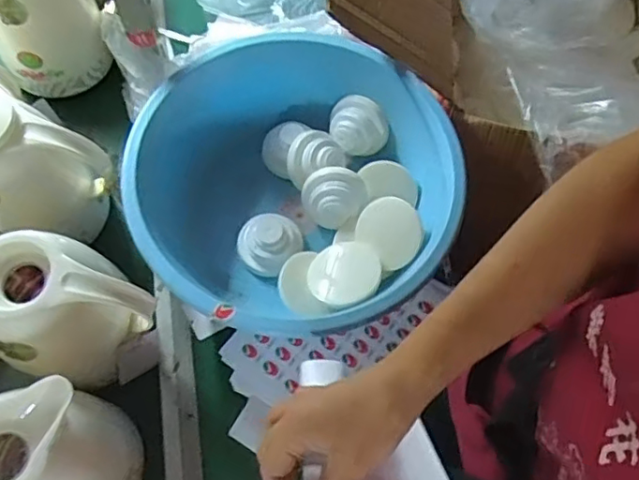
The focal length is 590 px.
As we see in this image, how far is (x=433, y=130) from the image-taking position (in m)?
0.70

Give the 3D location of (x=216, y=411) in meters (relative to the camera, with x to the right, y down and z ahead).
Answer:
(-0.119, 0.198, 0.685)

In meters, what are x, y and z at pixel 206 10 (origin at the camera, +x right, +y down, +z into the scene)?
(-0.176, -0.356, 0.921)

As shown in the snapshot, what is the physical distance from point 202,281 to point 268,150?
218 mm

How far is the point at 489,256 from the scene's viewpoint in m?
0.40

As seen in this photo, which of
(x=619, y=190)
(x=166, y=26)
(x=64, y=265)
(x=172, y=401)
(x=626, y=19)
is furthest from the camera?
(x=626, y=19)

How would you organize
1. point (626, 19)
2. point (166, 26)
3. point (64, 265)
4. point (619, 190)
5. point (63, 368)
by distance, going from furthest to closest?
point (626, 19)
point (166, 26)
point (63, 368)
point (64, 265)
point (619, 190)

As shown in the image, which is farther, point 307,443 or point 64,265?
point 64,265

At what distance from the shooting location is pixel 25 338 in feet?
1.79

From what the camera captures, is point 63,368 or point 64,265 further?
point 63,368

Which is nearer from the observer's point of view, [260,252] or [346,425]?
[346,425]

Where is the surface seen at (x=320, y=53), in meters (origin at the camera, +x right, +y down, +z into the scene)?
(0.002, -0.230, 0.732)

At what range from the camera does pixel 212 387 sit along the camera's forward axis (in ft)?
2.27

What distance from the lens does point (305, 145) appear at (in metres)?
0.75

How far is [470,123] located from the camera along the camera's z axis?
29.96 inches

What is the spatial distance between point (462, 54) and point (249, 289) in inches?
22.25

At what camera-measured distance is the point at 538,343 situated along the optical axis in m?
0.48

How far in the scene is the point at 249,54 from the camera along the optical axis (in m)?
0.72

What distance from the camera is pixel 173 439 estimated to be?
0.67 metres

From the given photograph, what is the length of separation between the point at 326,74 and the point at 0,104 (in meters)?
0.38

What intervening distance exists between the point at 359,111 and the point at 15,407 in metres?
0.51

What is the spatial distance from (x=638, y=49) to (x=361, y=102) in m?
0.65

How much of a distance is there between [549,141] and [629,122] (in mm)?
111
